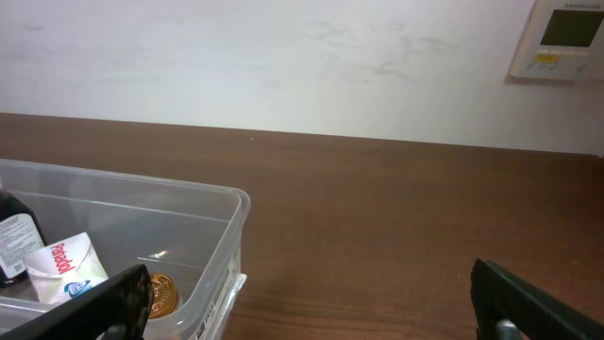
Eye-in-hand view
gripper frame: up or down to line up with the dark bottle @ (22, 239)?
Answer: Down.
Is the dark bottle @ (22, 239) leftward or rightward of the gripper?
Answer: Left.
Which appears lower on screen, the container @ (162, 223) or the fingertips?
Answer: The fingertips.
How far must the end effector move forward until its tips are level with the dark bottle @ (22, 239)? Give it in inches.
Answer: 5.9 inches.
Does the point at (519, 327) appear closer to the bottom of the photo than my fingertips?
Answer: Yes.
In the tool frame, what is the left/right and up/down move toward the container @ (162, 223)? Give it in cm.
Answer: Left: 12.8 centimeters, down: 9.3 centimeters.
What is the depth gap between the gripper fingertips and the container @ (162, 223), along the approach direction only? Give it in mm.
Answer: 165 millimeters.
